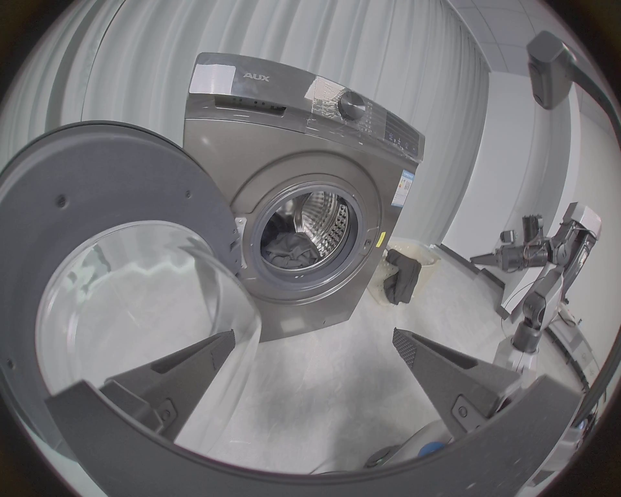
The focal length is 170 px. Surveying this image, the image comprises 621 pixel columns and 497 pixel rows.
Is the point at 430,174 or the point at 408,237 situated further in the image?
the point at 408,237

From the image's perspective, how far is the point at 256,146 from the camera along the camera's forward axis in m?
0.265

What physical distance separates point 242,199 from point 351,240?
344 millimetres

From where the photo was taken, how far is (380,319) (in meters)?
0.852

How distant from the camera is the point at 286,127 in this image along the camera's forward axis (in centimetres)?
26.3

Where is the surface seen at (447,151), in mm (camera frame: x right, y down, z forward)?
(1340, -944, 1210)

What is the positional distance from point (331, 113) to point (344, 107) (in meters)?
0.029

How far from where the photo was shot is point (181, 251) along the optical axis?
0.560 ft

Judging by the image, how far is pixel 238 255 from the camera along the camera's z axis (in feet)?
1.060

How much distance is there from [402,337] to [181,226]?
231 millimetres

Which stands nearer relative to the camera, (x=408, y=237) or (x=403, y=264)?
(x=403, y=264)

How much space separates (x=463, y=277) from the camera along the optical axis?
1.528 m

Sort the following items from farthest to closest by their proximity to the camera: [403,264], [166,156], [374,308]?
[374,308] > [403,264] > [166,156]

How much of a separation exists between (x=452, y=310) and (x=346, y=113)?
1468mm

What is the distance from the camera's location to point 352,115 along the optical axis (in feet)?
0.893

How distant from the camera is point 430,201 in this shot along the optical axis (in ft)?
4.984

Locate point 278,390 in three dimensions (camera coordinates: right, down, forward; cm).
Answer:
(-11.2, 50.0, 47.2)

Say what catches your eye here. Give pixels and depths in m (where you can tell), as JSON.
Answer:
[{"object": "drum", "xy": [291, 248], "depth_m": 0.591}, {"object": "open door", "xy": [129, 291]}]
